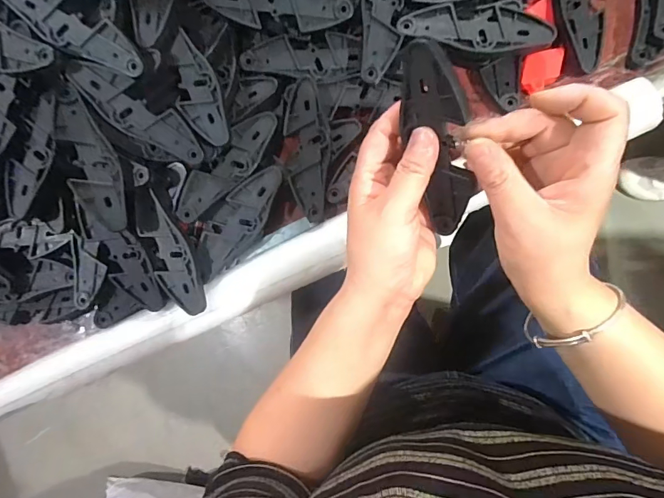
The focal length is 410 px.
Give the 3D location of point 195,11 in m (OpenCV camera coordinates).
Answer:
(-0.122, -0.209, 0.362)

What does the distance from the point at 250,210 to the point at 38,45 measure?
21.3 centimetres

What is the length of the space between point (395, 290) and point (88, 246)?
29.1 centimetres

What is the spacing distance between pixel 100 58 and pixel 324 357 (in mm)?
306

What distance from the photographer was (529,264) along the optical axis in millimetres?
255

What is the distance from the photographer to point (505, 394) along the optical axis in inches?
16.79

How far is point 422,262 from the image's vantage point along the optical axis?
0.288m

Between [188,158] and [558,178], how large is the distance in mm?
287

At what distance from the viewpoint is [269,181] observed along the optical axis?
370mm

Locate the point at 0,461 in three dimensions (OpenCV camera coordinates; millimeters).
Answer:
(-931, 596, 1112)

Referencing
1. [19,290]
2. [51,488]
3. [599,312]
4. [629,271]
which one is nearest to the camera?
[599,312]

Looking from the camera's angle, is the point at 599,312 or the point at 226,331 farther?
the point at 226,331

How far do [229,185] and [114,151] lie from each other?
0.100 m

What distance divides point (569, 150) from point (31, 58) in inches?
15.57

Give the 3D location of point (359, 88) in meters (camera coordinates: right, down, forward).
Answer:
(0.025, -0.146, 0.380)

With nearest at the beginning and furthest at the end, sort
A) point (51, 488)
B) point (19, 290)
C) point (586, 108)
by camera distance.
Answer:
1. point (586, 108)
2. point (19, 290)
3. point (51, 488)

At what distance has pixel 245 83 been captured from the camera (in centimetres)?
38.2

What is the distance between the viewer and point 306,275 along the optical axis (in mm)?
385

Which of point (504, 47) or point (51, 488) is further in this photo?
point (51, 488)

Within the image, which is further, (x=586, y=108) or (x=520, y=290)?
(x=520, y=290)

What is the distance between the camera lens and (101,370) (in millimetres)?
392

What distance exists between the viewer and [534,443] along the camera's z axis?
25.2 centimetres

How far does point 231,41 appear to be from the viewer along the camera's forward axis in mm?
373
